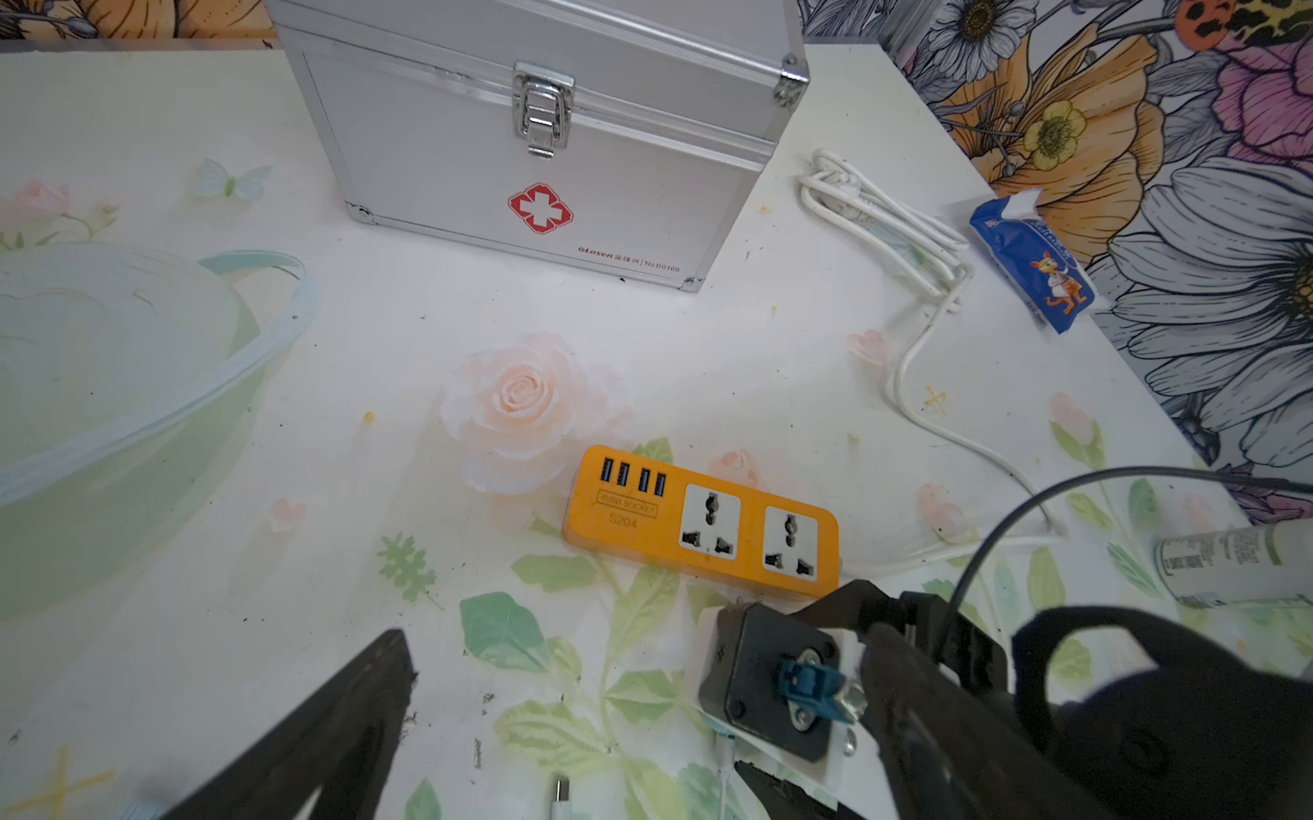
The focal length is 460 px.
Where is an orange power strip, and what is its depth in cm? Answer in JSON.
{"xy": [658, 514], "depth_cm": 25.7}
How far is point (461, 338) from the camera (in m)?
0.306
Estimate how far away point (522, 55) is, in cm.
22.1
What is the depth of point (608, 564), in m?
0.270
